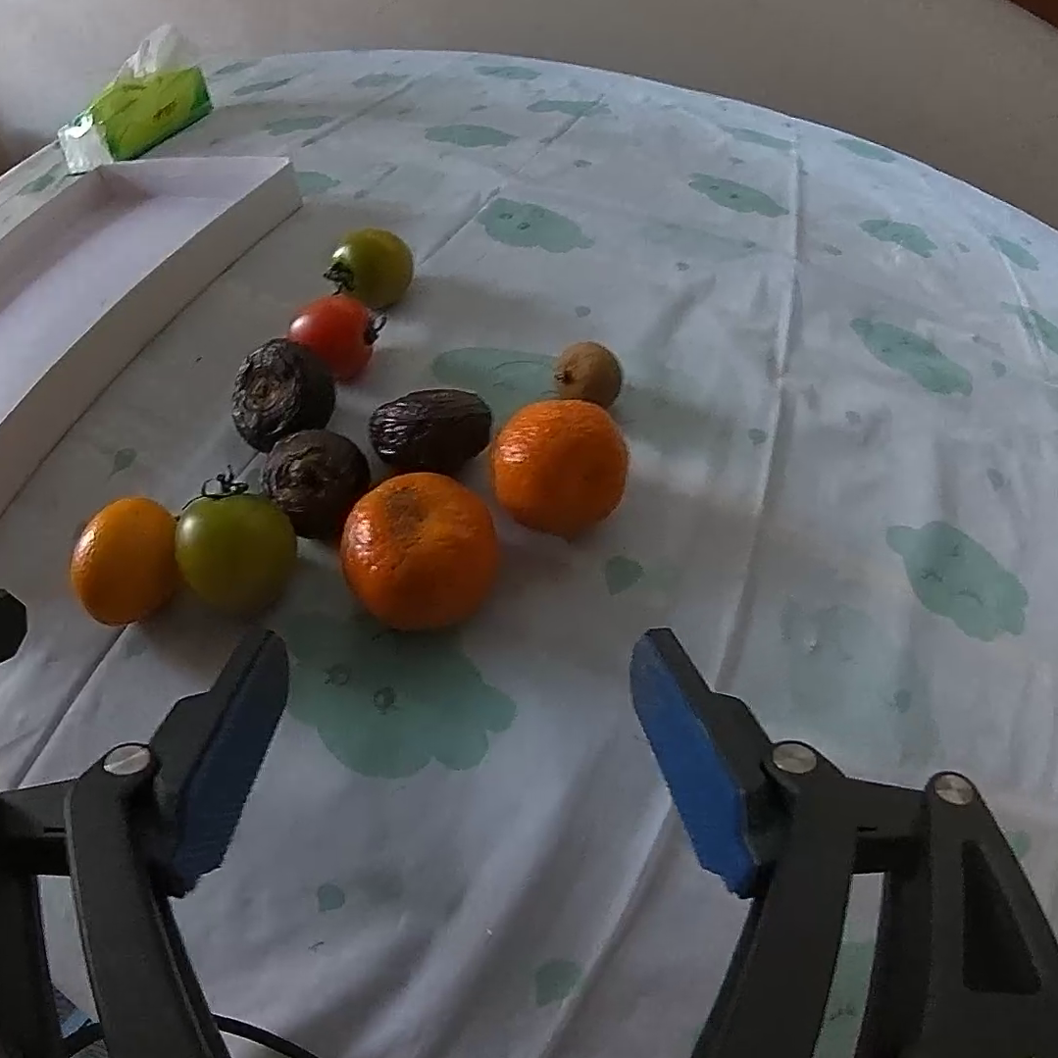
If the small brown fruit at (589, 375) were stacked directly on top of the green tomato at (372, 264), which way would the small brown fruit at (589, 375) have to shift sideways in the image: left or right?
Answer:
left
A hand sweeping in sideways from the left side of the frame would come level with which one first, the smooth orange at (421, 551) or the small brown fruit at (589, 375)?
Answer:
the smooth orange
